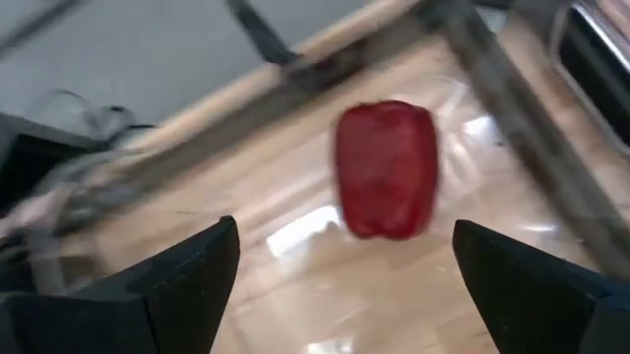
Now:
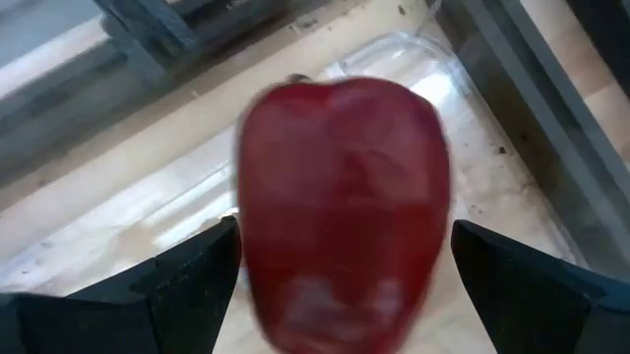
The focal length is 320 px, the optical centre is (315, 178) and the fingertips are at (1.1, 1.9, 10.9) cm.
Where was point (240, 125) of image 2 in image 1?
[338, 126]
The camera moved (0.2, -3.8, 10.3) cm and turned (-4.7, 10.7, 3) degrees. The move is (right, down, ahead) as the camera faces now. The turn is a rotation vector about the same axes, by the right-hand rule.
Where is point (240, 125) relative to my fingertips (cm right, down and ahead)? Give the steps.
In image 1: (338, 126)
Lens distortion: small
Without the rotation = (338, 126) rotated by (4.7, -10.7, -3) degrees = (274, 99)
Disparity in x = 274 - 240 = 34 px
Pixels from centre = 274 - 315 = -41 px
Depth = (focal length * move right - pixels from centre * move ahead) / disparity = (320 * 0.2 - (-41) * 10.3) / 34 = (64 - (-422.3)) / 34 = 486.3 / 34 = 14.3 cm
Right of the camera = (x - centre x) * depth / focal length = (240 - 315) * 14.3 / 320 = -3.4 cm
Down from the camera = (y - centre y) * depth / focal length = (125 - 178) * 14.3 / 320 = -2.4 cm
From the fingertips = (right, down, depth) - fingertips = (-3.4, -2.4, 14.3) - (1.1, 1.9, 10.9) = (-4.5, -4.3, 3.4) cm
Between the fingers? no
